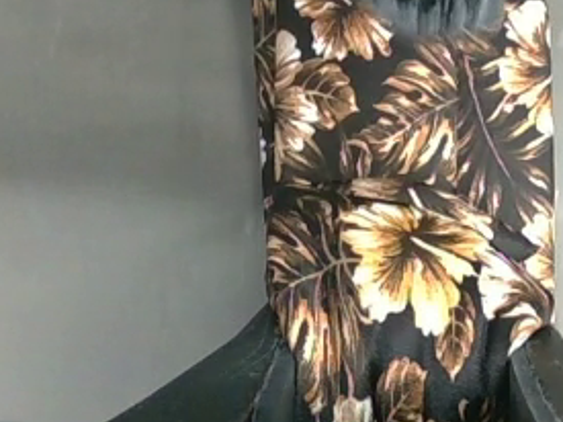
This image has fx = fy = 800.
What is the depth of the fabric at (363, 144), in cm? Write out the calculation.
Actual size ~ 5.5 cm
Opposite edges: (260, 149), (551, 136)
Apparent size = sqrt((551 - 260)**2 + (149 - 136)**2) = 291 px
Depth = focal length * actual size / apparent size = 800 * 5.5 / 291 = 15.1 cm
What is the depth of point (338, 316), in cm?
12.7
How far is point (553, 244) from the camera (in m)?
0.156
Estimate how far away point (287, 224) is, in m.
0.144
